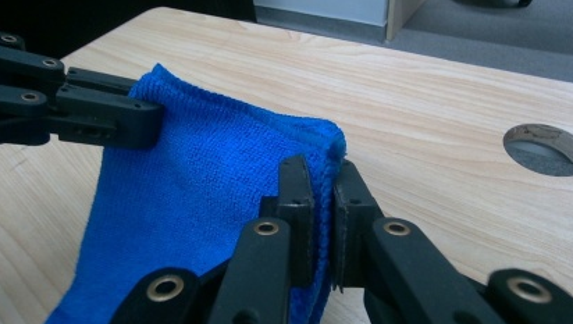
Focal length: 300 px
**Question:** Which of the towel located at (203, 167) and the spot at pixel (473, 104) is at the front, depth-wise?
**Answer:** the towel located at (203, 167)

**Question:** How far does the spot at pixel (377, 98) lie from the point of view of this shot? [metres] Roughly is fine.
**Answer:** 0.27 m

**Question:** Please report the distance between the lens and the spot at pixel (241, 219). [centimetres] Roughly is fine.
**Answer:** 12 cm

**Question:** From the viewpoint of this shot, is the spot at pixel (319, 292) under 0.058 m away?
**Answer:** no

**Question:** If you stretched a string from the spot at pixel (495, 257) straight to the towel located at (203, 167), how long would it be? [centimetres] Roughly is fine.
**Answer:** 16 cm

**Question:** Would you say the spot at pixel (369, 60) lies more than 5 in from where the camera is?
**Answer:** yes

